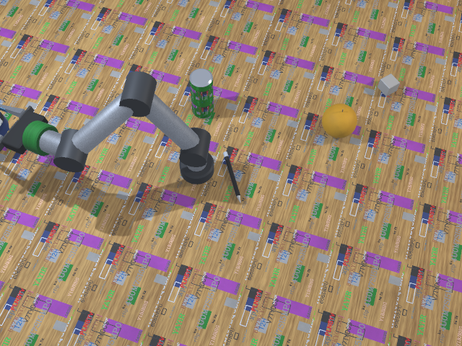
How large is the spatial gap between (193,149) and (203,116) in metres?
0.203

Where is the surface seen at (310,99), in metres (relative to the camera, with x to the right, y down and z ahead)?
(0.197, -0.185, 1.453)

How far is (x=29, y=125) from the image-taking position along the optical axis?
3.857 feet

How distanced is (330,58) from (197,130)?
0.471 meters

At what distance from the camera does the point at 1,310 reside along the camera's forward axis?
119.2cm

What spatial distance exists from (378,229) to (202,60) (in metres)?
0.620

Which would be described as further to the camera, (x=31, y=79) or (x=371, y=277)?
(x=31, y=79)

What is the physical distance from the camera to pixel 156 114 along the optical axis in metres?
1.136

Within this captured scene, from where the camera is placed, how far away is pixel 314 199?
1319 mm

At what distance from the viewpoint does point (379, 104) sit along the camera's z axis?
144.7cm

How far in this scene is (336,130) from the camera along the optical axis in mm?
1346

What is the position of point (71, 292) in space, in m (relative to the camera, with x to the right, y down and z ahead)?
(-0.332, 0.248, 1.211)

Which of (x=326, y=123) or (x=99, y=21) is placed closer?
(x=326, y=123)

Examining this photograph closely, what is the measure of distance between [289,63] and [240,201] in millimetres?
423

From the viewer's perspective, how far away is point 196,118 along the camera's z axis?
142.2 cm

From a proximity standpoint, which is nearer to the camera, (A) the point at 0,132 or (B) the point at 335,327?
(B) the point at 335,327

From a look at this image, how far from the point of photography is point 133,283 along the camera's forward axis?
4.005 feet
